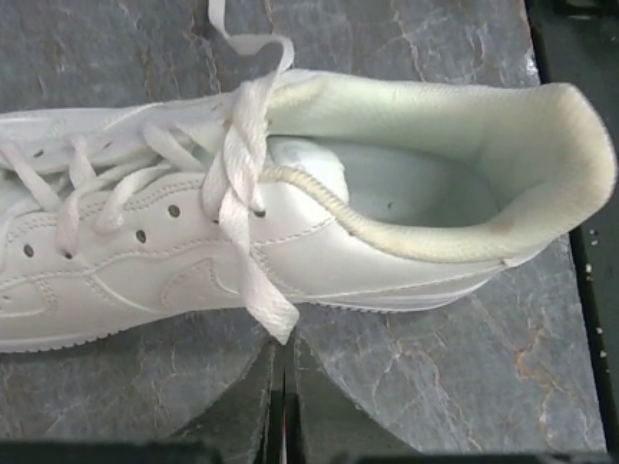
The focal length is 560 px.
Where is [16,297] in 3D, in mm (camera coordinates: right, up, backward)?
(-98, -22, -183)

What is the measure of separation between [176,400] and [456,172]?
0.504ft

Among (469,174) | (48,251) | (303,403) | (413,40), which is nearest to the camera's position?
(303,403)

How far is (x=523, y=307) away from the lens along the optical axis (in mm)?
281

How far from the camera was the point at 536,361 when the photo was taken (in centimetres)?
27.4

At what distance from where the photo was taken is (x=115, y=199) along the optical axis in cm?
16.0

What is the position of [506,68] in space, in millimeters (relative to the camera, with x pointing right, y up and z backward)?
(107, 89, -315)

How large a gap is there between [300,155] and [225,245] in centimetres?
4.7

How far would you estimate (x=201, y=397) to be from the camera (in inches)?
9.51

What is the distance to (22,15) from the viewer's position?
0.272m

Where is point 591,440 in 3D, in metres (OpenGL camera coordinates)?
(0.137, -0.102, -0.269)

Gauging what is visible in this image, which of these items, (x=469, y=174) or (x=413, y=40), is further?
(x=413, y=40)

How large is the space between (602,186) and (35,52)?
0.819 feet

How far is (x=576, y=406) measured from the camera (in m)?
0.272

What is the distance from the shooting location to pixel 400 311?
0.836 feet

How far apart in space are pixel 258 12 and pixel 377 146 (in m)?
0.117

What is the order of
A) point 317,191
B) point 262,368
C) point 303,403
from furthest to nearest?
point 317,191 → point 262,368 → point 303,403

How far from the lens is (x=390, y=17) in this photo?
310mm

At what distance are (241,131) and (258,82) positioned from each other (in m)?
0.017

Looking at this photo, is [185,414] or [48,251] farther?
[185,414]

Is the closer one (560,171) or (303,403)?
(303,403)

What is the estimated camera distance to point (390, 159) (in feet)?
0.774

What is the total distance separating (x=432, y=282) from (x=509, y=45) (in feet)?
0.625
